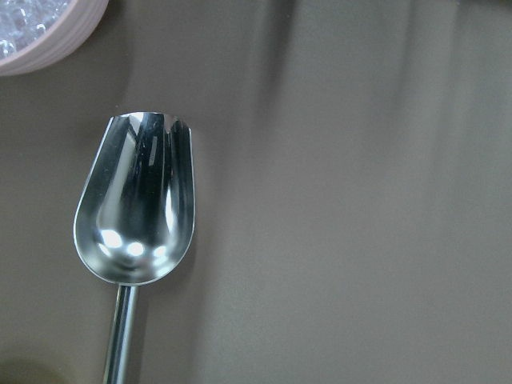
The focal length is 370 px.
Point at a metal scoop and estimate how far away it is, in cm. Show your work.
Pixel: (134, 218)
Edges: (74, 229), (177, 262)
Apparent span = √((177 - 74)² + (262 - 229)²) = 108 px
Real span ≈ 8.8 cm
Distance = focal length × real span / apparent span = 370 × 8.8 / 108 = 30.1 cm
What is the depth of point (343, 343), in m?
0.34
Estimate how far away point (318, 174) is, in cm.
33.7
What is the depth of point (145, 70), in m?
0.33
